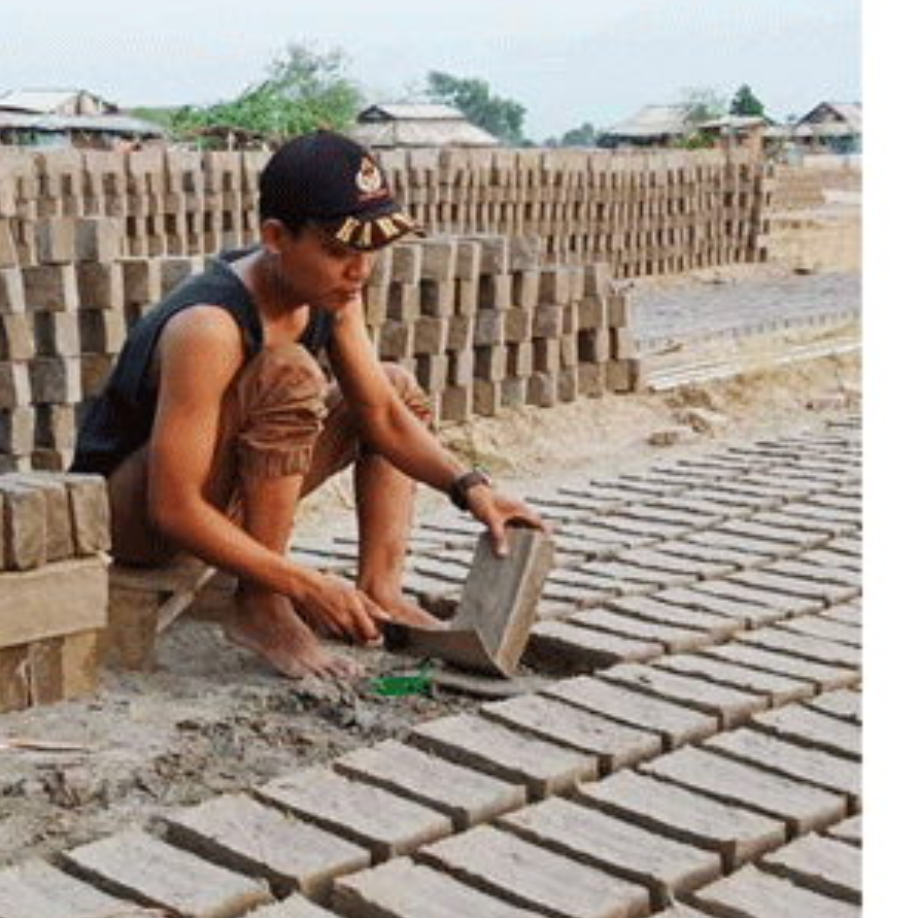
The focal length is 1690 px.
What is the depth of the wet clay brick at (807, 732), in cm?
325.8
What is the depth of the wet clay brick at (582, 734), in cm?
322.3
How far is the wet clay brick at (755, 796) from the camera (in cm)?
294.5
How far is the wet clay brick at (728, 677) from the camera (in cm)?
353.1
